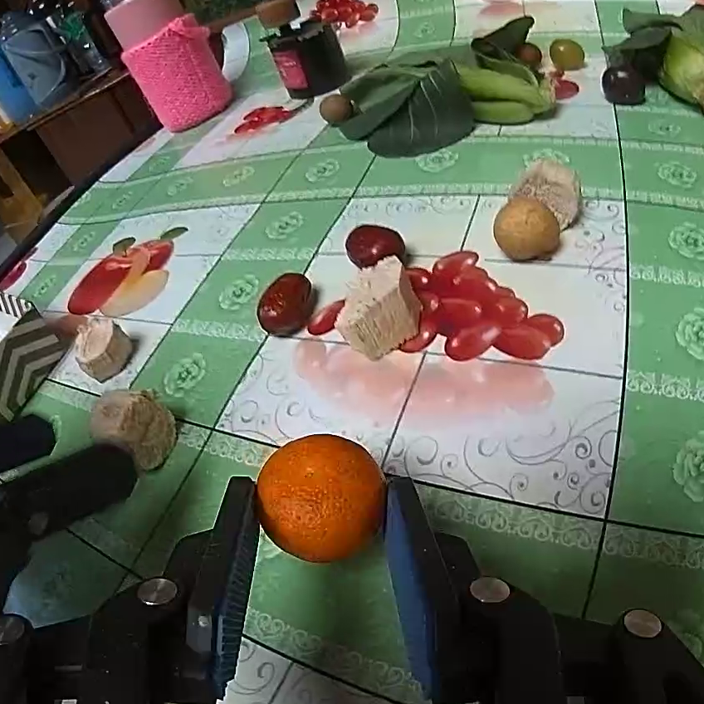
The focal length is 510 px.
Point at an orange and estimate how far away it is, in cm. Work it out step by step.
Location: (318, 487)
Edge pixels: (257, 498), (384, 498)
Span in pixels = 384 - 257 = 127 px
Real span ≈ 2.9 cm
Distance from the camera = focal length × real span / span in pixels = 510 × 2.9 / 127 = 11.6 cm
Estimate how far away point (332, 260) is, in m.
0.225
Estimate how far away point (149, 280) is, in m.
0.276
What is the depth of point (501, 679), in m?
0.057
